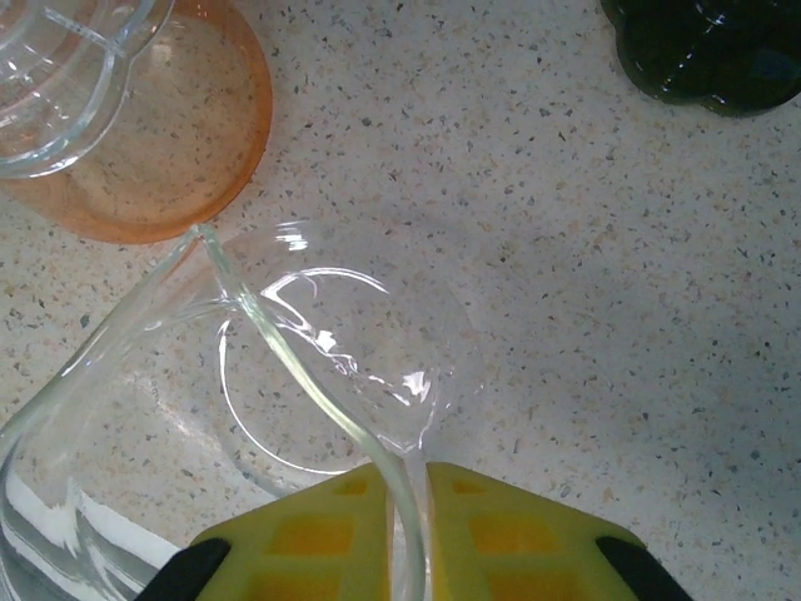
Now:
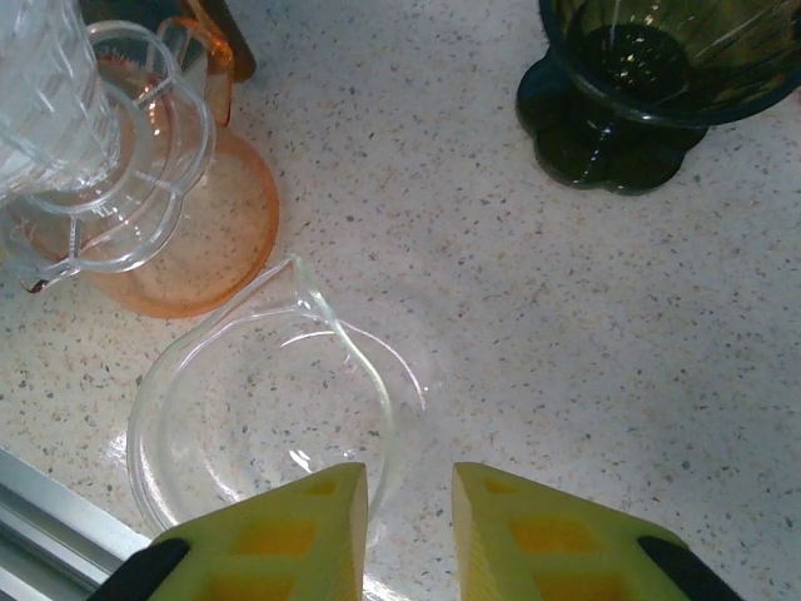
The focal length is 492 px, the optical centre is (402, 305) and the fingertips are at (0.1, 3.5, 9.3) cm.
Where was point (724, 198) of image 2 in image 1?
out of view
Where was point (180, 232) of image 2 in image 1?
[135, 124]
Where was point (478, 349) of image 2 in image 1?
[522, 304]
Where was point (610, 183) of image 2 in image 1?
[708, 99]
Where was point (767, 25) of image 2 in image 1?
out of view
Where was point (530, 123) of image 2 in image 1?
[615, 5]
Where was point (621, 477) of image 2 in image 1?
[678, 465]
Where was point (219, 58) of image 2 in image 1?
out of view
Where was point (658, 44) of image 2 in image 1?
out of view
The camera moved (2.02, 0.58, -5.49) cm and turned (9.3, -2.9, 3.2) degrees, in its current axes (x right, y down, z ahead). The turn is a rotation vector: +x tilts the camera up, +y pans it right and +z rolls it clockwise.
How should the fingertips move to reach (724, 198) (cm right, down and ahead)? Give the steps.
Match in image 1: out of view, so can't triangulate
Depth by eye ≈ 25.0 cm
Right of the camera ≈ 16.6 cm
Down from the camera ≈ -5.5 cm
Offset = (right, down, depth) - fingertips = (16.6, -5.5, 25.0) - (0.1, 3.5, 9.3) = (16.5, -9.0, 15.7) cm
Between the fingers? no
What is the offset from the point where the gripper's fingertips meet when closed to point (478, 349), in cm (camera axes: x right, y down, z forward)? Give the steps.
Match in image 1: (522, 304)
Lens distortion: small
Corrected for the turn = (522, 304) rotated by (-9.3, 2.9, -3.2) degrees = (552, 377)
Disparity in x = 552 - 478 = 74 px
Pixels from centre = 552 - 402 = 150 px
Depth = (focal length × move right - pixels from centre × move ahead) / disparity = (492 × 2.02 - 150 × (-5.49)) / 74 = (993.84 - (-823.5)) / 74 = 1817.34 / 74 = 24.6 cm
Right of the camera = (x - centre x) × depth / focal length = (478 - 402) × 24.6 / 492 = 3.8 cm
Down from the camera = (y - centre y) × depth / focal length = (349 - 305) × 24.6 / 492 = 2.2 cm
Offset = (right, down, depth) - fingertips = (3.8, 2.2, 24.6) - (0.1, 3.5, 9.3) = (3.7, -1.3, 15.3) cm
Between the fingers? no
